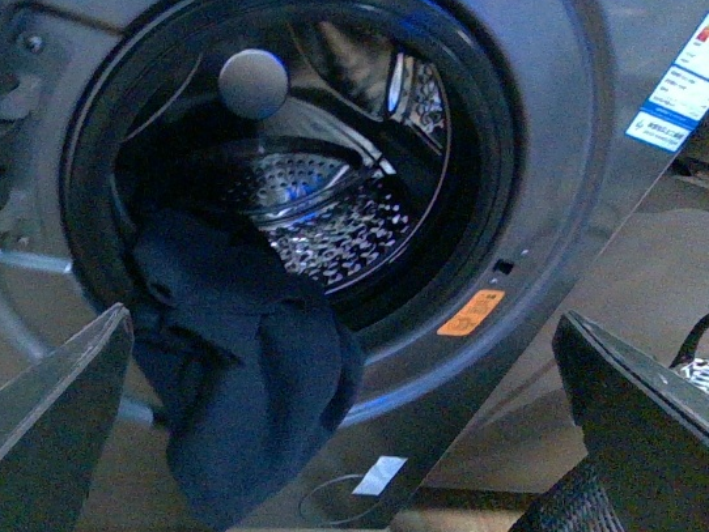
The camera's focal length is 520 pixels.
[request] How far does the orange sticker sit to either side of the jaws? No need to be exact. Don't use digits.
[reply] Right eighteen centimetres.
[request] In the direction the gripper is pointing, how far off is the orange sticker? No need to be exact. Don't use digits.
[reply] Thirty-two centimetres.
